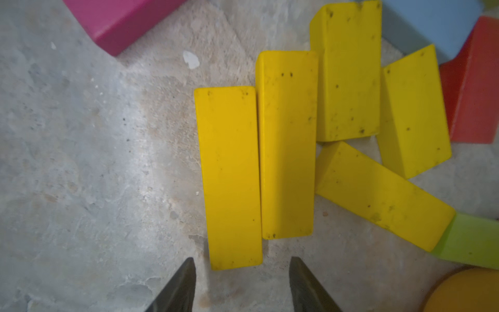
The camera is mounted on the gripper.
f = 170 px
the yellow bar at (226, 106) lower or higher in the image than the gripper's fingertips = higher
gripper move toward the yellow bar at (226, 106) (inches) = 0.3 left; 2.9 up; 1.0 forward
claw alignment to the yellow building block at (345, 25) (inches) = 2.0 right; 4.2 up
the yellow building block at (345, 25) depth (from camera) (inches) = 3.4
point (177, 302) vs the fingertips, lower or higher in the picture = lower
